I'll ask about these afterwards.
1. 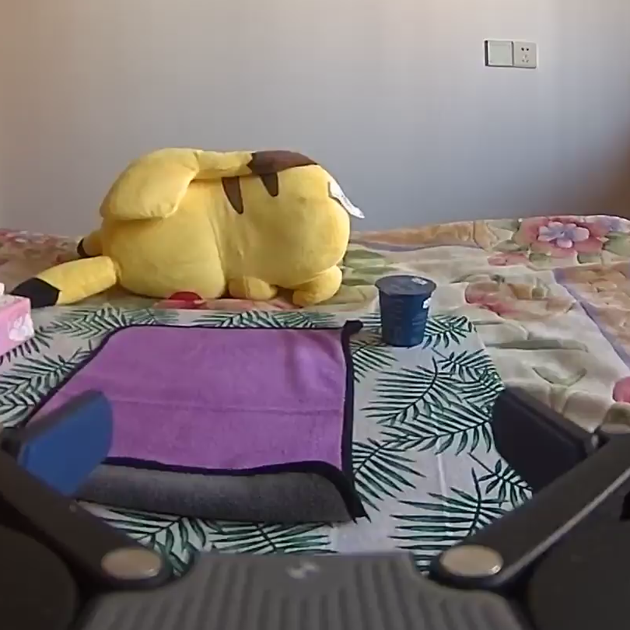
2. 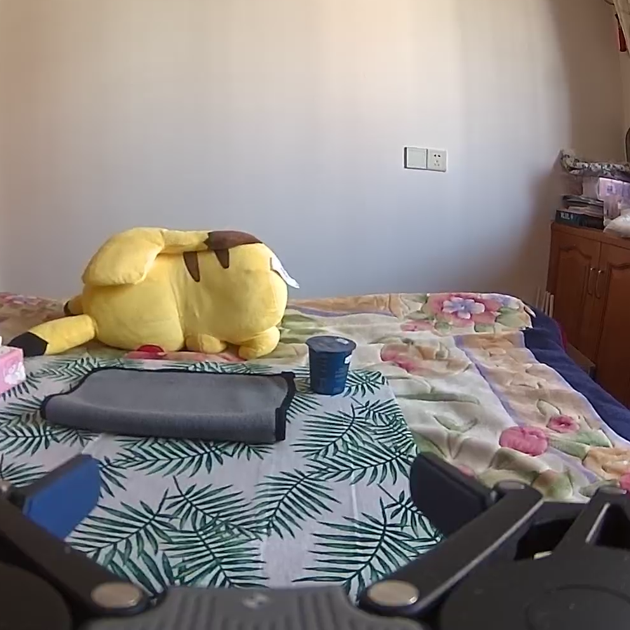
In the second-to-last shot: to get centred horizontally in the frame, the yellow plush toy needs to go right.
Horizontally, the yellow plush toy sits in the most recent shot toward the left.
